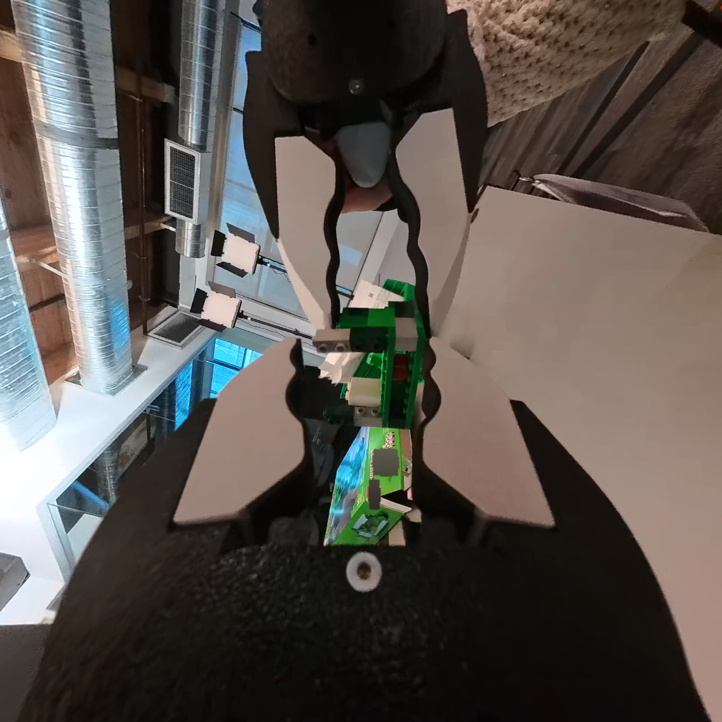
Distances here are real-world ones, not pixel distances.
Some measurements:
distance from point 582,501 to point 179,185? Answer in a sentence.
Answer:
Measured in 3D, the distance from point 582,501 to point 179,185 is 3984 mm.
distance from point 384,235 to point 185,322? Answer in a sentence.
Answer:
Measured in 3D, the distance from point 384,235 to point 185,322 is 2958 mm.
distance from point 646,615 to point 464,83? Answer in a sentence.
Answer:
Measured in 3D, the distance from point 646,615 to point 464,83 is 167 mm.
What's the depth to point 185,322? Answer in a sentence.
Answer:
The estimated depth of point 185,322 from the camera is 4143 mm.
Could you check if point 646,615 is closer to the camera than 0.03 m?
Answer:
Nope
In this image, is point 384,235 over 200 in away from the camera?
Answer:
Nope
